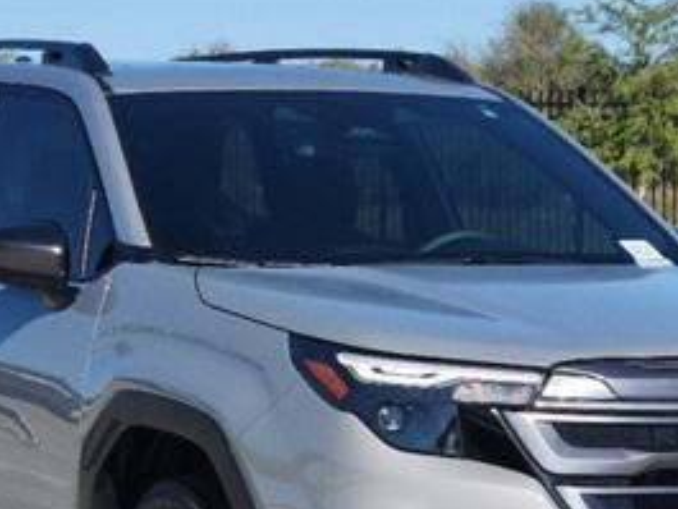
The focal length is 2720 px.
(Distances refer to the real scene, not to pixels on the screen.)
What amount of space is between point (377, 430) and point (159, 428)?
83cm

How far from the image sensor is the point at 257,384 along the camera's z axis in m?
6.62

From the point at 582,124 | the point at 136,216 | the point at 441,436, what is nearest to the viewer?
the point at 441,436

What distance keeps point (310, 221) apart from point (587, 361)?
1.40 m

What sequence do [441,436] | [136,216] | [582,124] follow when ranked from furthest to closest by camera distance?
[582,124] → [136,216] → [441,436]

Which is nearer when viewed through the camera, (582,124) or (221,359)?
(221,359)

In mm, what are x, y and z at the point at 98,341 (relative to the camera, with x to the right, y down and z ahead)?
(-647, 234, 7326)

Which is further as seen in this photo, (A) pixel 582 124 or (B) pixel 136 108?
(A) pixel 582 124

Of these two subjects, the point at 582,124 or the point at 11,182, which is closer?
the point at 11,182

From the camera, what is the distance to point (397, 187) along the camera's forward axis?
7.97 m

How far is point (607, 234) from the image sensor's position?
26.5 feet

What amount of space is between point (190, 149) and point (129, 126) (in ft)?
0.62

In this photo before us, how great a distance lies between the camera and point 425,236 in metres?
7.76

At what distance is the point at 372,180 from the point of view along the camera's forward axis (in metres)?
7.92

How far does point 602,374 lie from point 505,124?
227 cm

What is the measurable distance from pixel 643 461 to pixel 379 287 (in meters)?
0.94

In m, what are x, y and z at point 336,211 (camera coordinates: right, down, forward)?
(-0.01, -0.12, 7.68)

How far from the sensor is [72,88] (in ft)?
26.2

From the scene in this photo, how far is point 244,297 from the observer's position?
686 cm

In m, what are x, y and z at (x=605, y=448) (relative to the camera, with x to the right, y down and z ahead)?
(0.62, 0.46, 6.37)

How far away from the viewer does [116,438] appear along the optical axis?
23.6 feet

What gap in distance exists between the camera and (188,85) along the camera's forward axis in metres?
7.98

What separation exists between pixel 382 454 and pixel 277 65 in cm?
256
